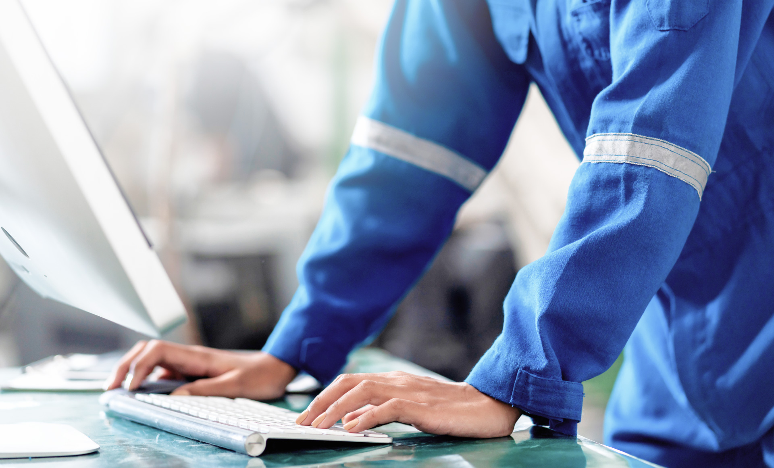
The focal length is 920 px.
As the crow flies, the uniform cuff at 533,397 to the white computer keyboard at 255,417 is 241 millimetres.
